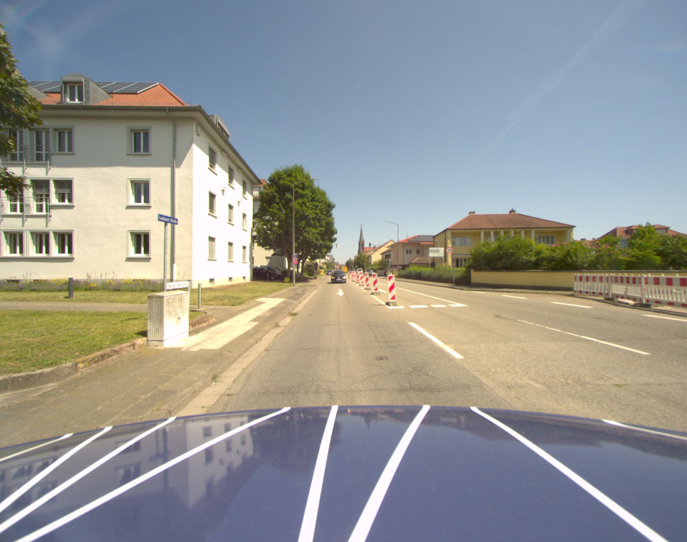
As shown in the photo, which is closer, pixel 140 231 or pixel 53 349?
pixel 53 349

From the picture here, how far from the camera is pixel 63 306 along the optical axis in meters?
9.91

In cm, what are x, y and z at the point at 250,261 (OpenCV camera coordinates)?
(-918, -94, 2611)

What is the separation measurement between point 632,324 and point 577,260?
9565mm

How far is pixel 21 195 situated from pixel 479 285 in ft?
73.9

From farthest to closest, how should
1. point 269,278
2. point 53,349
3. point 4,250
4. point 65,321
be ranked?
1. point 269,278
2. point 4,250
3. point 65,321
4. point 53,349

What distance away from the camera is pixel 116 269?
15258 millimetres

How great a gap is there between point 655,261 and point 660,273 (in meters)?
0.73

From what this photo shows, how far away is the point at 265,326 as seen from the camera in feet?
25.4

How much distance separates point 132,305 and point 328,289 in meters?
13.4

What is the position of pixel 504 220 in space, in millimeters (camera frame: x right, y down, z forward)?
(21997, -6998, 37984)

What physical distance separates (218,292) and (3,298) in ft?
28.4

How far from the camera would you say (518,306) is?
426 inches

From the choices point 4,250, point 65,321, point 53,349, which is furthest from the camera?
point 4,250

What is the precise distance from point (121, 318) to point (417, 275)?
32427 millimetres

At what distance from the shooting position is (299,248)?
29769 mm

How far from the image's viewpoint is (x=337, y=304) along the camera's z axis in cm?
1233

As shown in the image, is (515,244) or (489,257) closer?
(515,244)

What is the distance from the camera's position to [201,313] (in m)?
9.44

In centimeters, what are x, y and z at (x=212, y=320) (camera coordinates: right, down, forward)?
(-406, 152, 821)

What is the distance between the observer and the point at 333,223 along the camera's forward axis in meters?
27.7

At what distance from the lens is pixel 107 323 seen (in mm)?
6980

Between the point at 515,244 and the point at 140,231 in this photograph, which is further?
the point at 515,244
